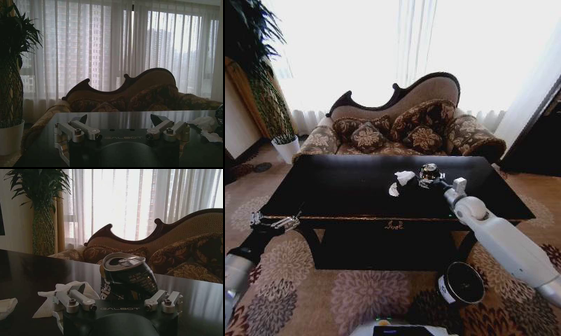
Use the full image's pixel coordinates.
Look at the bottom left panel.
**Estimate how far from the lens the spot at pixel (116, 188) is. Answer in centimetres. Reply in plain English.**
In this image, the depth of the spot at pixel (116, 188) is roughly 217.3 centimetres.

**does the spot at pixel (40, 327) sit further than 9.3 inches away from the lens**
no

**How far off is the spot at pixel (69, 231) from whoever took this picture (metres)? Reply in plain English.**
The range from the camera to the spot at pixel (69, 231) is 2.661 metres.

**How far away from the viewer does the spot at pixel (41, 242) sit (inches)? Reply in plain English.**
The spot at pixel (41, 242) appears at a camera distance of 76.2 inches.

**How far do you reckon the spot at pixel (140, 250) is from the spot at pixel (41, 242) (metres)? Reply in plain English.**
Going straight from the spot at pixel (140, 250) to the spot at pixel (41, 242) covers 1.360 metres.

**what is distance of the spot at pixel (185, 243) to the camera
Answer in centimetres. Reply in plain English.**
Looking through the camera, the spot at pixel (185, 243) is about 124.3 centimetres away.

